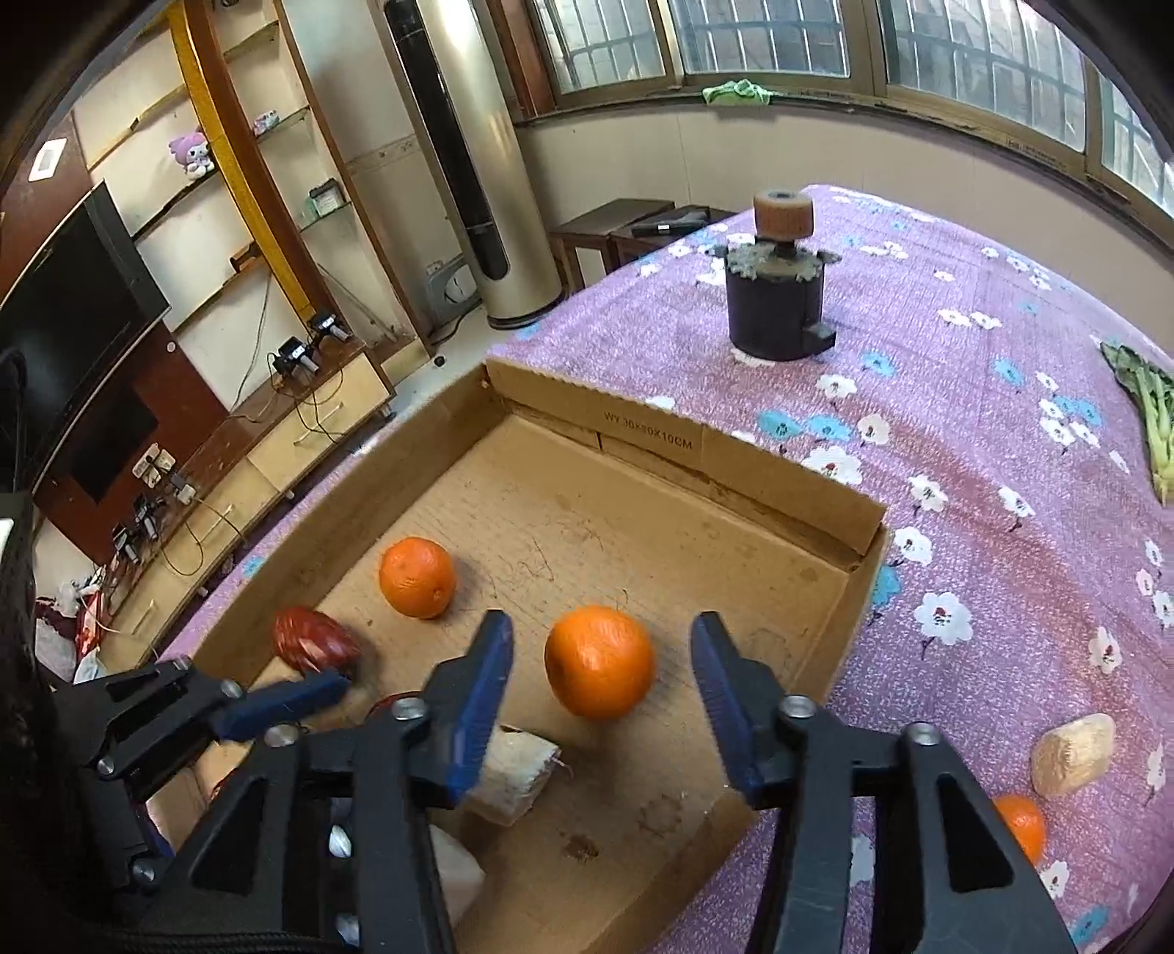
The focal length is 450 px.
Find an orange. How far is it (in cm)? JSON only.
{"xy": [600, 661], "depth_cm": 11.9}
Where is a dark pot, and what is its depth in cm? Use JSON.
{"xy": [778, 301], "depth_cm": 20.8}
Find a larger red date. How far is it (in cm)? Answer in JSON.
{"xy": [312, 639], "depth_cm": 15.0}
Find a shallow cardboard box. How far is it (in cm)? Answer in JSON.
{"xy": [793, 485], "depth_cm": 14.5}
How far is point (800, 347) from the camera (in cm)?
22.6
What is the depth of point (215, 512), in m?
1.198
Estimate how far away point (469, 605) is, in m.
0.176
